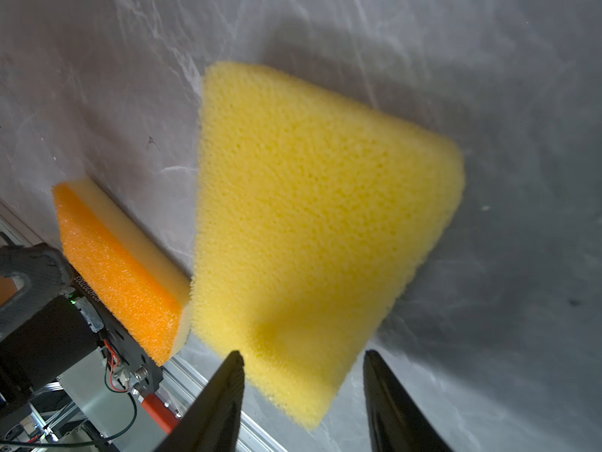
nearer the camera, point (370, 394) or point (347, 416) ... Point (370, 394)
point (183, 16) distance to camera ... 9.4 centimetres
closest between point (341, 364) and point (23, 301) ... Point (341, 364)
